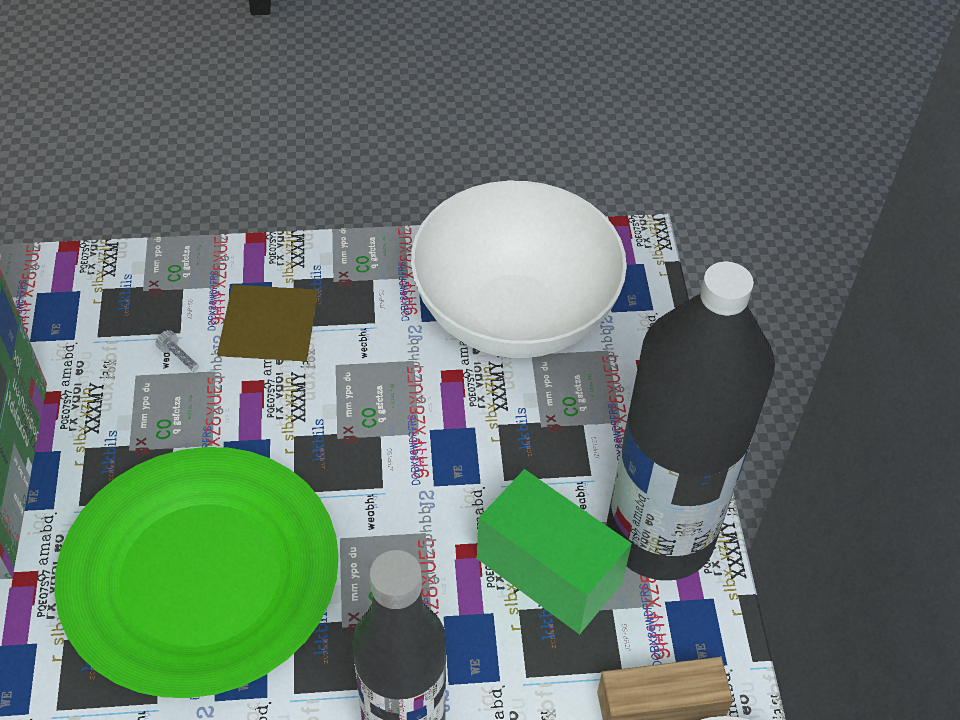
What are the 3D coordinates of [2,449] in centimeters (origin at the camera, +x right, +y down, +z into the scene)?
(-36.2, 6.8, 100.8)

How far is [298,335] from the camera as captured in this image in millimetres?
1168

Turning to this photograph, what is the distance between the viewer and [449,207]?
1.184 meters

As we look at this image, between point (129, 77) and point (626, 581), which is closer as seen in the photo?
point (626, 581)

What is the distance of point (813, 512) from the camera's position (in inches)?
62.06

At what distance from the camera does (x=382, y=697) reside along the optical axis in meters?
0.856

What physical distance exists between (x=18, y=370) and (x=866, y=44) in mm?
2063

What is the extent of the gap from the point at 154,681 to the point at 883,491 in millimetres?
757

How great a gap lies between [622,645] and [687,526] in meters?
0.109

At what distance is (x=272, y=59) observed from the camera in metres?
2.582

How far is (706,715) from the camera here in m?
0.957

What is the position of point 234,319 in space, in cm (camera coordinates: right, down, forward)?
(-21.7, -3.6, 117.7)

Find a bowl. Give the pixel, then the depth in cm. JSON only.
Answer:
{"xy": [518, 267], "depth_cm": 122.0}

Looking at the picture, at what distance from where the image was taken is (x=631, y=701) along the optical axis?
93.7 cm

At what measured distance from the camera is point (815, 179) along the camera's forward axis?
242.4cm

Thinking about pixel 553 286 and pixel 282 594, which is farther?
pixel 553 286

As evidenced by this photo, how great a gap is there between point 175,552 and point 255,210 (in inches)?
54.27

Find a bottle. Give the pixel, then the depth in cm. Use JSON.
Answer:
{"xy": [399, 646], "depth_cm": 81.7}

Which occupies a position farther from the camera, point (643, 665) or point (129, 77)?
point (129, 77)
